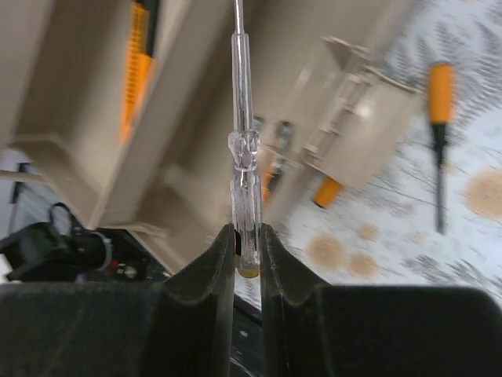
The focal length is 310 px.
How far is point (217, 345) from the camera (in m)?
0.063
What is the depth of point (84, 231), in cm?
55.6
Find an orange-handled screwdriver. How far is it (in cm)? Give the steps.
Pixel: (439, 97)
Endpoints: (436, 227), (441, 63)
Size in the image = √((441 − 436)² + (227 − 63)²) = 164 px
True size ≈ 16.1 cm
Depth = focal length × true size ÷ size in the image = 310 × 16.1 ÷ 164 = 30.4 cm
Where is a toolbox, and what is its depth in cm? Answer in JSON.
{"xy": [197, 118], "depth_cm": 42.5}
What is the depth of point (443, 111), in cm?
29.5
